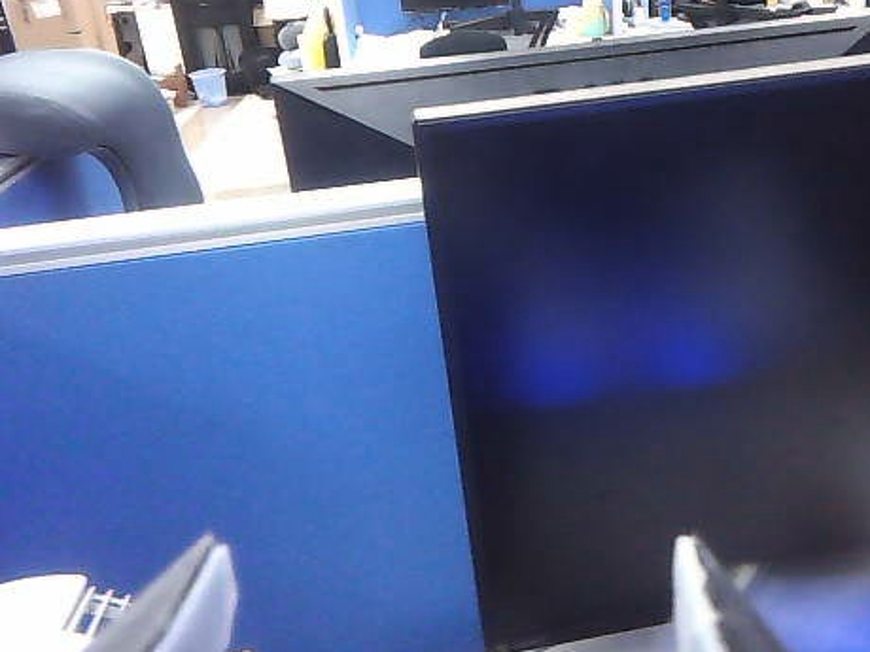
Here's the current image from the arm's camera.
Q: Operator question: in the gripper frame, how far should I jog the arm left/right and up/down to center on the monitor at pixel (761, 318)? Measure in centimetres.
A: right 14.1 cm; down 22.3 cm
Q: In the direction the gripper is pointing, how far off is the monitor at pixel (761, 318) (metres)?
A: 0.345 m
